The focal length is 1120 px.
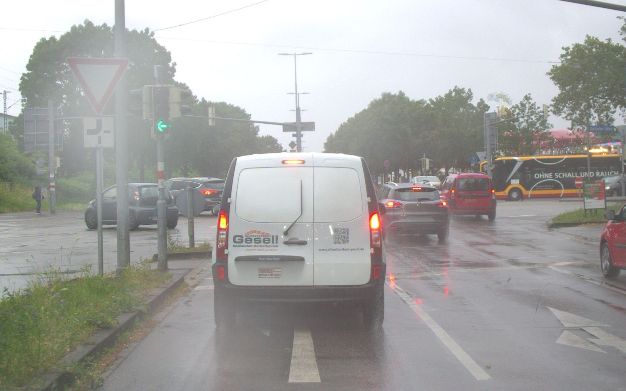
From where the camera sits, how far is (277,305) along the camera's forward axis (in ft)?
34.5

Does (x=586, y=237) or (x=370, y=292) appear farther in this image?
(x=586, y=237)

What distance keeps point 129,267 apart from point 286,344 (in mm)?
5184

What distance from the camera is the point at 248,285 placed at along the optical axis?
10625mm

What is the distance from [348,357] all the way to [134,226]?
6.44m

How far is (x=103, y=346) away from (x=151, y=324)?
7.32 ft

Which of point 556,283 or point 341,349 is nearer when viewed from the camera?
point 341,349

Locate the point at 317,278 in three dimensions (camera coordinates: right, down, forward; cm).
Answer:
(6, 82, 1061)

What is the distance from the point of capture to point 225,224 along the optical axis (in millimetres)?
12228

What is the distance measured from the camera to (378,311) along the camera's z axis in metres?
10.8

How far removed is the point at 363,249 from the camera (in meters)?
10.7

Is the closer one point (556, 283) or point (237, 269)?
point (237, 269)

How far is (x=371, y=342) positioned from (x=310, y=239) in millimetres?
1114

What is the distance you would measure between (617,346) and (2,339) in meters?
6.21

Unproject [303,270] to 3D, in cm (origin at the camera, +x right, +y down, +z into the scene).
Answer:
(-7, 75, 1064)

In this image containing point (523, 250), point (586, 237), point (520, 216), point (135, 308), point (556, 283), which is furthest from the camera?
point (520, 216)

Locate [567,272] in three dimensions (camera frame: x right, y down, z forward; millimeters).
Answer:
(4193, 1321, 18253)

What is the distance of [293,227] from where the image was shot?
10602 mm

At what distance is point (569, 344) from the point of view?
33.7 ft

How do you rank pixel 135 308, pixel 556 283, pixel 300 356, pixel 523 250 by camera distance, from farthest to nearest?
pixel 523 250 → pixel 556 283 → pixel 135 308 → pixel 300 356

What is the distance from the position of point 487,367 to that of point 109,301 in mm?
4891

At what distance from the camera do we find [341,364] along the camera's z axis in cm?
1054

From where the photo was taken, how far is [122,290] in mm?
13490
